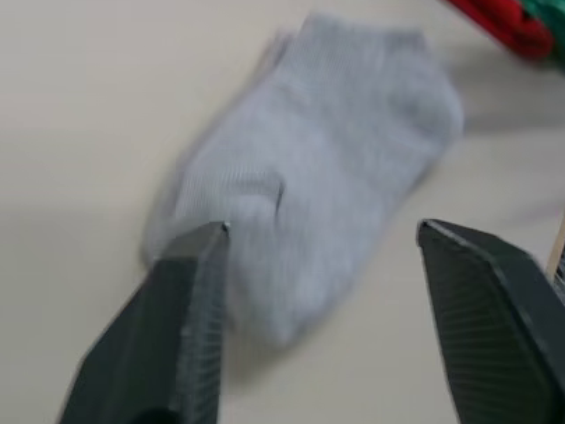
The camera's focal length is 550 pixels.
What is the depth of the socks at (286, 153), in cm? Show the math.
Physical size ≈ 8.1 cm
Endpoints: (223, 109), (389, 225)
Size in the image = √((389 - 223)² + (225 - 109)²) = 203 px
Distance = focal length · physical size / size in the image = 550 · 8.1 / 203 = 21.9 cm
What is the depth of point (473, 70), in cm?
32.9
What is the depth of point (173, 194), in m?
0.18
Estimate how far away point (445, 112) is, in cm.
26.8
